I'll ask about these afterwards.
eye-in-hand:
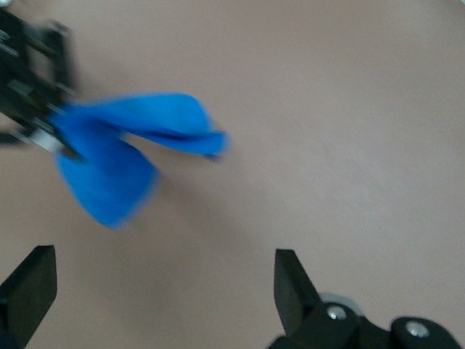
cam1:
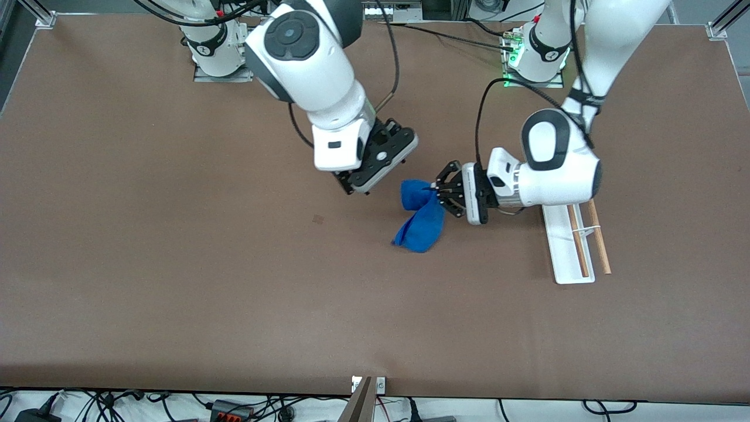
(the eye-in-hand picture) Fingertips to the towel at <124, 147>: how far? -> 0.230 m.
